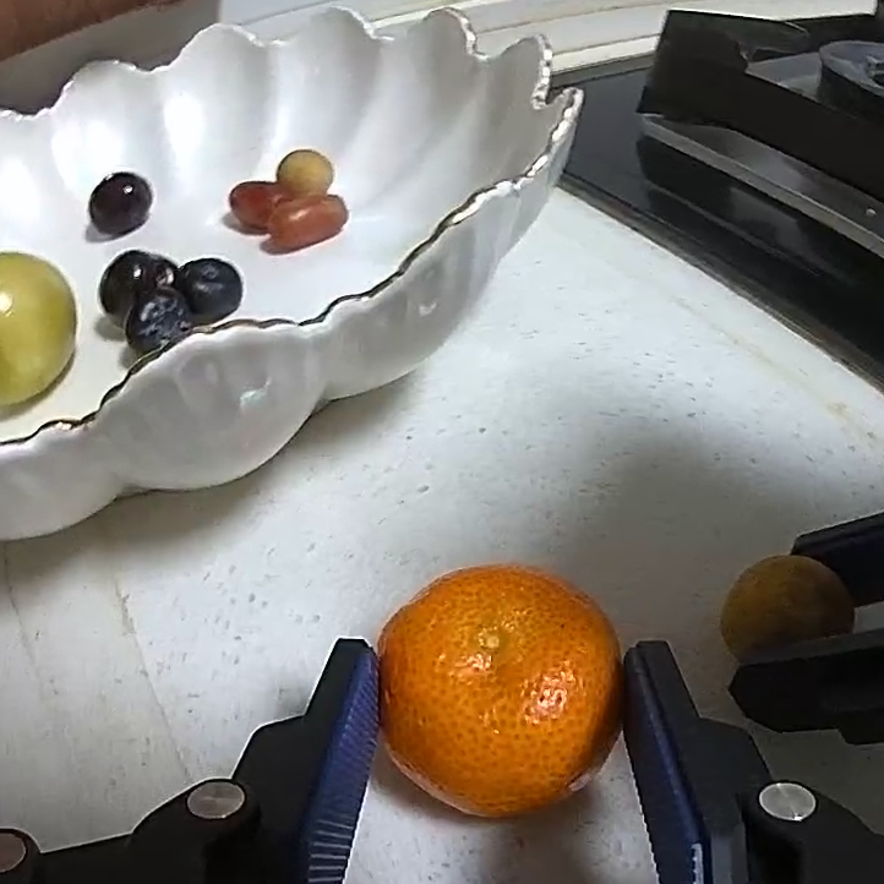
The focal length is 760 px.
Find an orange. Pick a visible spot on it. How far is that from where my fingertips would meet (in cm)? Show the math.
Where the fingertips would meet: at (498, 664), depth ≈ 13.1 cm
Orange: at (497, 666), depth ≈ 11.4 cm
Ahead = object depth - fingertip depth = 11.4 - 13.1 = -1.7 cm
Right of the fingertips ≈ 0.0 cm
Down from the fingertips ≈ -0.4 cm
Straight-line distance = √(ahead² + right² + down²) = √((-1.7)² + 0.0² + (-0.4)²) = 1.7 cm
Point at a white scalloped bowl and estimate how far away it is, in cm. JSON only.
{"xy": [443, 142], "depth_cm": 26.4}
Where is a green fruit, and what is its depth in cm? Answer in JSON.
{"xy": [7, 312], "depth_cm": 18.3}
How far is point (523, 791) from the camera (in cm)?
11.3
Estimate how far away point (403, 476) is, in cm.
19.1
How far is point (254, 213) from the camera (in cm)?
25.9
